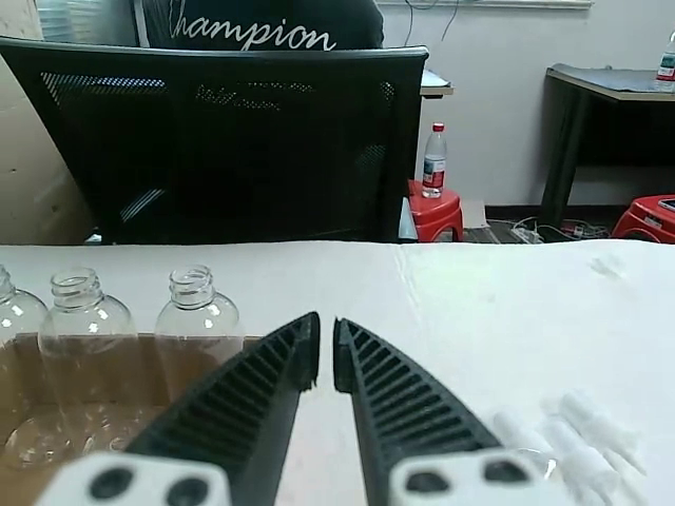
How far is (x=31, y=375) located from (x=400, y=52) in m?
0.42

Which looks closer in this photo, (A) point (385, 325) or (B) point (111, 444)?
(B) point (111, 444)

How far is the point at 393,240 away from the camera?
2.337 feet

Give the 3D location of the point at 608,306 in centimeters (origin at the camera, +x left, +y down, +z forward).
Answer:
(-21.7, 4.4, 39.6)

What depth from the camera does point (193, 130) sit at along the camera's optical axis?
0.56 meters

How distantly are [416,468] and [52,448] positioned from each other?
25.7 cm

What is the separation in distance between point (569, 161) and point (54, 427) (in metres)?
2.11

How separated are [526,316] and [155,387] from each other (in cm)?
27.7

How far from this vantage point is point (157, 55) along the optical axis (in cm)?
47.3

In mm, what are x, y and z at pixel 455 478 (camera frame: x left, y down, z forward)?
(-17, 35, 74)

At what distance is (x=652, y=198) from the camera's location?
1508mm

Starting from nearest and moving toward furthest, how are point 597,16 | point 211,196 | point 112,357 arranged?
point 112,357, point 211,196, point 597,16

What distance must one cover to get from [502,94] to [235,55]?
71.87 inches

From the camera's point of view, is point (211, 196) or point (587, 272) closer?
point (587, 272)

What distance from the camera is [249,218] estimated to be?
2.185 feet

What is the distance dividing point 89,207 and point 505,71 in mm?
1823

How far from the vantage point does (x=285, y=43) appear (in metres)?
0.79

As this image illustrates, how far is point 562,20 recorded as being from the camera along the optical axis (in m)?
1.93

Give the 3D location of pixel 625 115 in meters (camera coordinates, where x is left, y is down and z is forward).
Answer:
(-1.126, -0.557, 1.924)

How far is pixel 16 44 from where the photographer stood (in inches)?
19.13

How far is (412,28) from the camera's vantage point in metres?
1.92

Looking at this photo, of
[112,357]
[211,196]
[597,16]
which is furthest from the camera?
[597,16]

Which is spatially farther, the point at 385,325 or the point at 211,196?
the point at 211,196
